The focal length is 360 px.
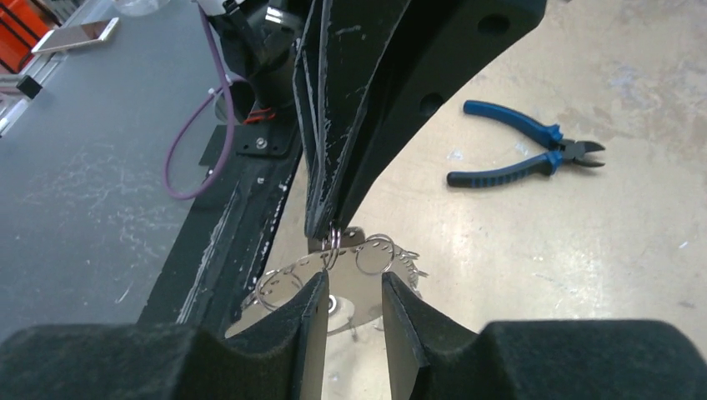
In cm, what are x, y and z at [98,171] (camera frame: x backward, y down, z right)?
(-48.2, -4.5, -35.2)

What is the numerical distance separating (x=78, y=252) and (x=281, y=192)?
0.25 meters

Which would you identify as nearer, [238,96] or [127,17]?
[238,96]

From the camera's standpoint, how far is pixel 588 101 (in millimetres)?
399

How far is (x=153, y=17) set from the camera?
2.179 feet

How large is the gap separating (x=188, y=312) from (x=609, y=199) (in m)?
0.42

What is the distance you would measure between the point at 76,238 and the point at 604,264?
56.6 centimetres

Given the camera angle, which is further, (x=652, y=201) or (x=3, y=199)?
(x=3, y=199)

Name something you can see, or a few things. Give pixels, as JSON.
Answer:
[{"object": "keys", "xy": [353, 304]}]

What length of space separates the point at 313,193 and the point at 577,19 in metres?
0.50

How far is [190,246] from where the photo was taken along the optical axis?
394 mm

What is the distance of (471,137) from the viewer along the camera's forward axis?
404 millimetres

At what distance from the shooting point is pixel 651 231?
318mm

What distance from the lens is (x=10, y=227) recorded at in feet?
1.51

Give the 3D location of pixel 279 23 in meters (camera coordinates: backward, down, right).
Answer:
(-0.373, -0.188, -0.084)

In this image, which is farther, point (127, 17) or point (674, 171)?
point (127, 17)

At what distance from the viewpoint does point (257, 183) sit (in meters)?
0.42

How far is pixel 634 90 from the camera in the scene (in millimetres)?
395
